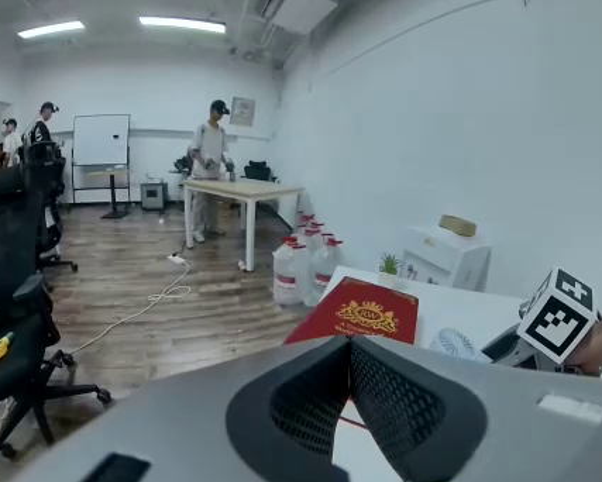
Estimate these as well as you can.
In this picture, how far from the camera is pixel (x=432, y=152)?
99 cm
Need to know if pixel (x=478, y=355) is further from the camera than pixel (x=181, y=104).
no
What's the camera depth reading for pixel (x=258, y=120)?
438 cm
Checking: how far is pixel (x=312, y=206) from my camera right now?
261 cm
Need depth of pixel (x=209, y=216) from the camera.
299 cm
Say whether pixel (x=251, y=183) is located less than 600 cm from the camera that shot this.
yes
